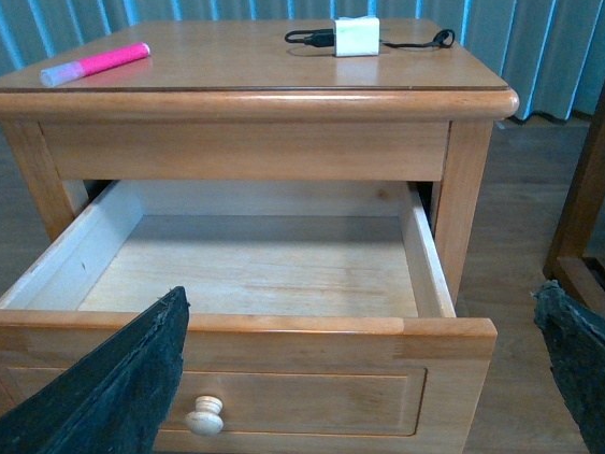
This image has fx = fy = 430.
**Tell me whether the white charger block @ <357, 34> sits left of the fingers.**
No

**Tell me whether the round pale knob @ <204, 422> sits left of the fingers.**
Yes

**Tell me whether the pink marker @ <56, 75> sits left of the fingers.**
Yes

**Quick check: fingertips to the white charger block @ <357, 34>, along the approach axis, how far? Round it. Spell it out.**
Forty centimetres

**Would a 6 centimetres advance of the TCP along its approach vector fall short of the drawer @ <328, 341>?**
Yes

**fingertips to the pink marker @ <56, 75>, forward component along the tool axis only? Round it. Spell it out.**
Thirty centimetres

**find the forward offset of the round pale knob @ <204, 422> from the fingertips along the approach axis
Round it. Spell it out.**
Nine centimetres

**On the wrist camera, does the arm need to shift up or down to be pointed dead at the drawer @ <328, 341>?**
Down

